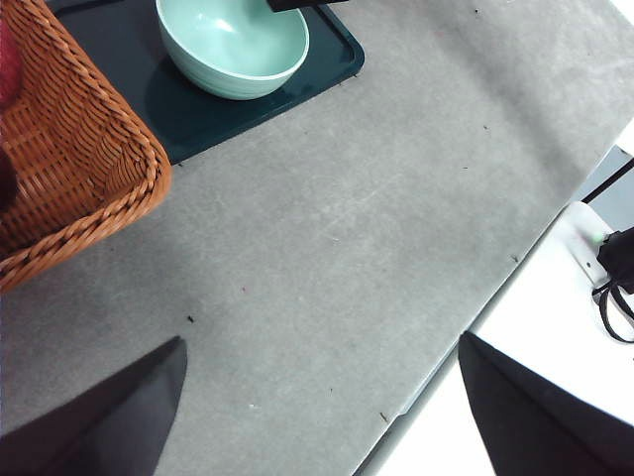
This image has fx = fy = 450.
If I pad the canvas so the red apple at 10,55 ends up centred, which side needs no padding, right or left?
Right
Would shifting the gripper to the left, as the camera sees it, shrink its sideways misalignment with the red apple?
Yes
Would shoving the dark tray at 117,34 rightward bring it closer to the middle of the picture?
Yes
To set a sponge in the opposite half of the image from the part of the dark tray at 117,34, should the robot put it in the left or right half?
Right
